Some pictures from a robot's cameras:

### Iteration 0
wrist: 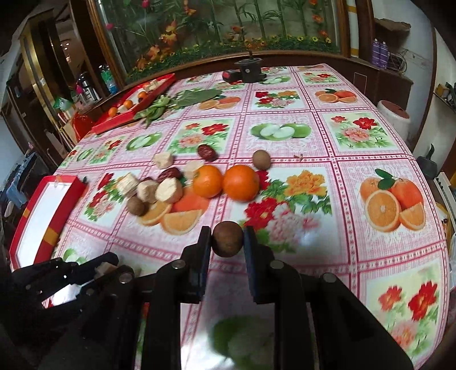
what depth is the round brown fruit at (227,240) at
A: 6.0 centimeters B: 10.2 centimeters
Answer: B

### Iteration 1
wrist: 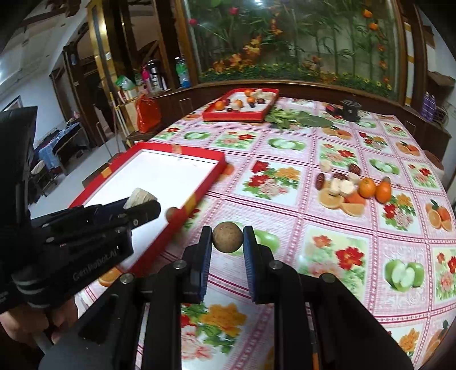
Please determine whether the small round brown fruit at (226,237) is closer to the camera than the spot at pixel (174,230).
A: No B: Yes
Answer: B
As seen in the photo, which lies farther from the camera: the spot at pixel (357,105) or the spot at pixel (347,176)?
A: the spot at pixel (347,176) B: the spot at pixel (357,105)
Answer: B
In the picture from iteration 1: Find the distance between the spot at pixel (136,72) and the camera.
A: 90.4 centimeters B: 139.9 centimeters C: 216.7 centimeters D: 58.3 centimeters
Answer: B
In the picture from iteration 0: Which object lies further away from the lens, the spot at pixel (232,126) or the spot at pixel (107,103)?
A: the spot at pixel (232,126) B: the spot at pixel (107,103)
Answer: B
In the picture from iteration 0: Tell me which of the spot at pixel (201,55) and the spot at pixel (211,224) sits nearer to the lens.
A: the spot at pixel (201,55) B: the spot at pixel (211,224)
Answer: B
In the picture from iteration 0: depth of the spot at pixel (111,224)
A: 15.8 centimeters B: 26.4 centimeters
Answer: A
